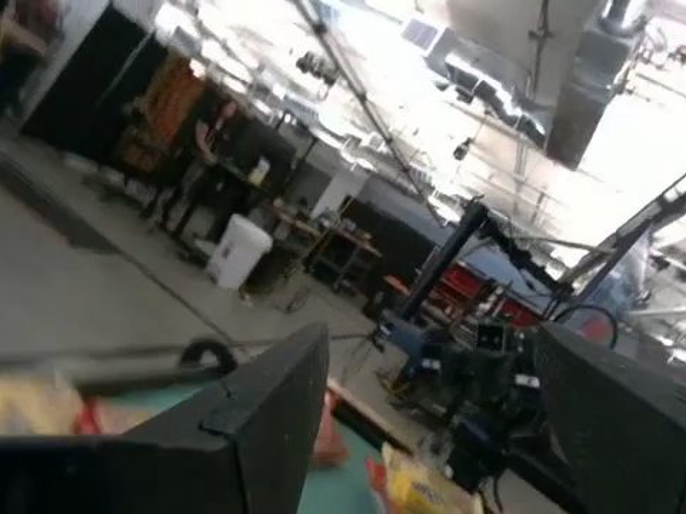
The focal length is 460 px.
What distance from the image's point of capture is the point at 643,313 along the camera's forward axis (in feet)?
13.83

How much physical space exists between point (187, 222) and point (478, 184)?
3.04 meters

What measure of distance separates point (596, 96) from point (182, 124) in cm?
377.9

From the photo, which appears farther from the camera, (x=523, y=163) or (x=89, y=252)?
(x=523, y=163)

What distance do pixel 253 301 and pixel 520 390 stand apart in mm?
4002

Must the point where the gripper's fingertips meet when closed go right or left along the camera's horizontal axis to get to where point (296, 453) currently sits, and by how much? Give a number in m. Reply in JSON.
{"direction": "left", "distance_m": 0.030}

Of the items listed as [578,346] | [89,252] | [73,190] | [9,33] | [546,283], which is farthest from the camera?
[73,190]

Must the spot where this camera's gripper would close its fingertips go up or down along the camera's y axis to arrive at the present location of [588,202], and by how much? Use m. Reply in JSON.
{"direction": "up", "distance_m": 0.548}

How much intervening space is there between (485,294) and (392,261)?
1.22 metres

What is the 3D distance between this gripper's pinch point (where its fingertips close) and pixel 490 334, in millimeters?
557

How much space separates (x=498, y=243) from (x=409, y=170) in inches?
147.80

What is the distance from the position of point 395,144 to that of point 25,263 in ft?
11.29

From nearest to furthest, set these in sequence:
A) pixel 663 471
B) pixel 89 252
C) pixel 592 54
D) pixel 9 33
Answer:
pixel 663 471 → pixel 592 54 → pixel 9 33 → pixel 89 252

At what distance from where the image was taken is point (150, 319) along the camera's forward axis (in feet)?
9.60

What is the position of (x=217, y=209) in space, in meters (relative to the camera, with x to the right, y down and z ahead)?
(-1.269, -0.491, 4.917)

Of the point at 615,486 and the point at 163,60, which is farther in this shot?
the point at 163,60

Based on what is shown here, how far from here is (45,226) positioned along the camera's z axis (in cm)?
331.0

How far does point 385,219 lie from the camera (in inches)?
199.45

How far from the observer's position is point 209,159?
15.564ft

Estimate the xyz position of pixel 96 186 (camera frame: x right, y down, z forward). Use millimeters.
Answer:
(-2499, -721, 4992)

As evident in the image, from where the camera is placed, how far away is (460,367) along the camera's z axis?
1.918 ft

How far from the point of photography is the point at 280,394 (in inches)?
2.91

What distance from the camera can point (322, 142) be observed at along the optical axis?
200.35 inches

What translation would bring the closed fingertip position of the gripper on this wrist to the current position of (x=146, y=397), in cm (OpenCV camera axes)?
(-23.8, 13.7, 42.9)

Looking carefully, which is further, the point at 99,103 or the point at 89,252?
the point at 99,103

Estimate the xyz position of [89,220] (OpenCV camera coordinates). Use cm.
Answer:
(-200.7, -28.9, 389.8)

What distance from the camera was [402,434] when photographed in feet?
2.71
